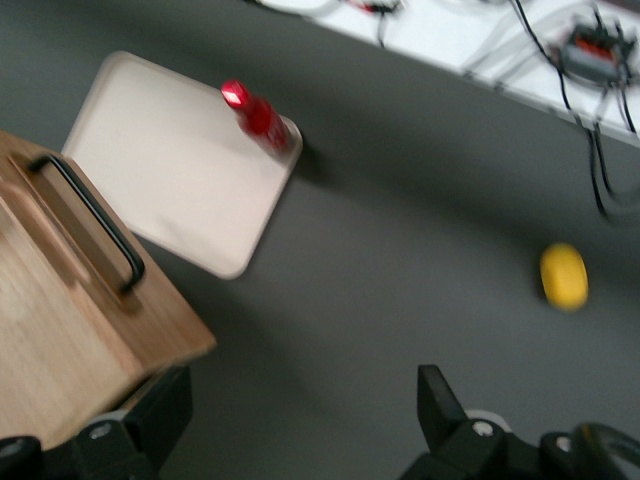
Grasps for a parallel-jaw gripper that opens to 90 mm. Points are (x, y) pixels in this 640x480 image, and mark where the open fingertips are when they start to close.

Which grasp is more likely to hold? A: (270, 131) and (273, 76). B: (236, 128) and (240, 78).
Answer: B

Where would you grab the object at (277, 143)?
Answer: [[231, 121], [262, 93]]

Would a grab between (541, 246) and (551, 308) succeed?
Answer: Yes

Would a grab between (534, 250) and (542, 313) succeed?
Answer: No

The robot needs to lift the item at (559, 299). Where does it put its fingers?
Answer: [[528, 264], [591, 284]]

